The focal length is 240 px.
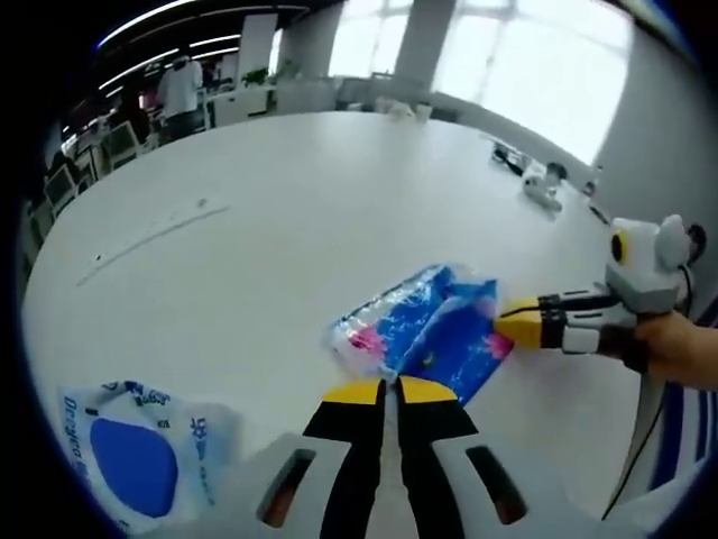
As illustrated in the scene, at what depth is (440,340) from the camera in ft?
0.556

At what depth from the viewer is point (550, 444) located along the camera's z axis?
128mm

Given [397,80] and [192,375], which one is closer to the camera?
[192,375]

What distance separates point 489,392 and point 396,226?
8.13 inches

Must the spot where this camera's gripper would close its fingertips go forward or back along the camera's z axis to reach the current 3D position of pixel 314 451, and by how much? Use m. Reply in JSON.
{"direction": "back", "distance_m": 0.069}

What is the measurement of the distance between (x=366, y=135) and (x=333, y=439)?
0.657 m

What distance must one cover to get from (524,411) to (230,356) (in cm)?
23.6

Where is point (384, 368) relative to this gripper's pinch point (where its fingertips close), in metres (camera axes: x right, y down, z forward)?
(0.003, 0.011, 0.028)

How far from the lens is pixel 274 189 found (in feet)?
0.966

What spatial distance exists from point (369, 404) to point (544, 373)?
0.191m

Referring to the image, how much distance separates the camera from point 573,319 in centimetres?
14.0

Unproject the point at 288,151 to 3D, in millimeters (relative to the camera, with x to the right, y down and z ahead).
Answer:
(-190, -254, 404)

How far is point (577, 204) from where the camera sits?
2.283 feet

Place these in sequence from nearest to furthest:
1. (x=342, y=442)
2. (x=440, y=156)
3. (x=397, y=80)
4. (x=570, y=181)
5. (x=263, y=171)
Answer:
(x=342, y=442) → (x=263, y=171) → (x=440, y=156) → (x=570, y=181) → (x=397, y=80)

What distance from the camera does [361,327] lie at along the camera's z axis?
17.7 centimetres

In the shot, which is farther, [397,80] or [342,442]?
[397,80]

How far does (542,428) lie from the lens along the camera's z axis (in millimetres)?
139

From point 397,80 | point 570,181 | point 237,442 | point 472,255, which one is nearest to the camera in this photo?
point 237,442

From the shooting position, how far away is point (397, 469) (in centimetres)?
11.3

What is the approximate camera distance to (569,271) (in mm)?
313

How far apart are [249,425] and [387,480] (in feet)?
0.308

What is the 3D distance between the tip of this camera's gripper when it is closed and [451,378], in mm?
66

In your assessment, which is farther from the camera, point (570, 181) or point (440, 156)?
point (570, 181)

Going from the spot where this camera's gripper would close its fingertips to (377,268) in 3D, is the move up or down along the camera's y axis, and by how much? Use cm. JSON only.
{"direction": "up", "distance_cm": 5.8}

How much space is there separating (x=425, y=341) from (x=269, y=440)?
0.127 meters

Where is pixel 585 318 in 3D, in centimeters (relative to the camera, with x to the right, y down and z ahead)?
(15.6, 3.2, 13.3)

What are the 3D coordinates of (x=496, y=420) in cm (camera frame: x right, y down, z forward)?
(8.7, 11.0, 14.4)
